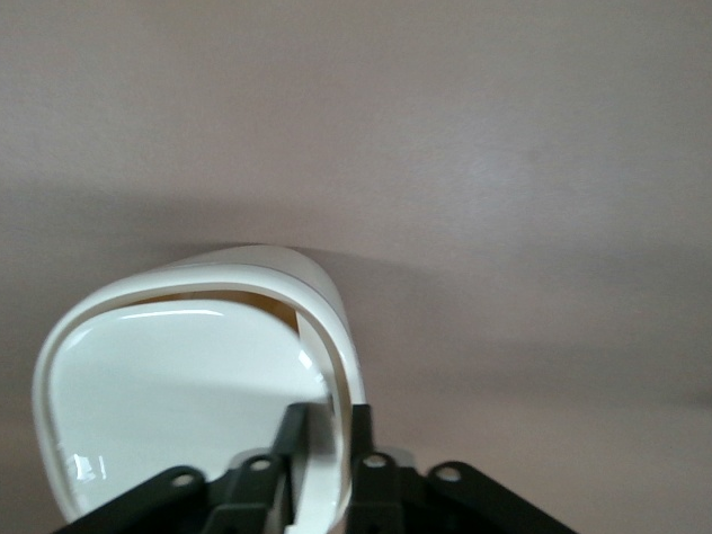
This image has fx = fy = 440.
From pixel column 531, row 322, how far is the trash can near column 180, row 409 (cm)? A rough figure will do.
25
Could you check if the trash can near column 180, row 409 is closer to the camera than 30 cm?
yep
Depth of pixel column 232, row 42 from the viewer (cm)? A rough figure will do.
28
Pixel column 364, row 519 vs pixel column 23, row 470, which is nearer the lens?
pixel column 364, row 519
What depth would a depth sensor at the camera report for pixel column 199, row 206 (cm)? A rough figure will do.
29
In this picture, how far from the camera is pixel column 690, row 142 (cm)? A rough figure will do.
30
